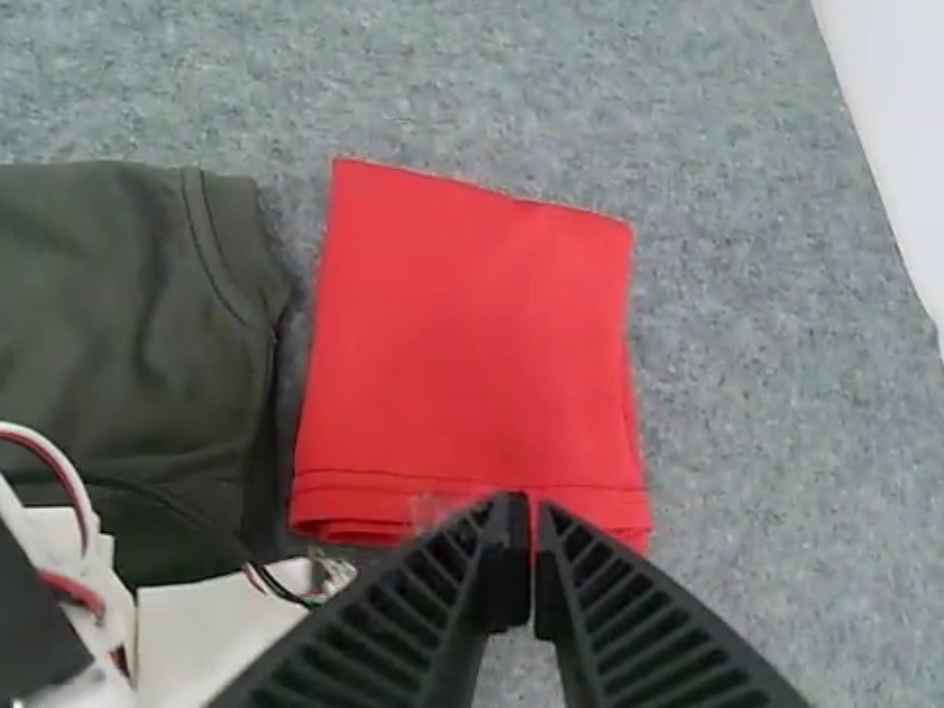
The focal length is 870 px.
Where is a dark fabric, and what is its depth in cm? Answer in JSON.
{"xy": [121, 288], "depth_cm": 31.0}
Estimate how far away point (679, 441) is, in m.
0.422
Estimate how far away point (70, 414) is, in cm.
29.7
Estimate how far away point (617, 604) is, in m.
0.109
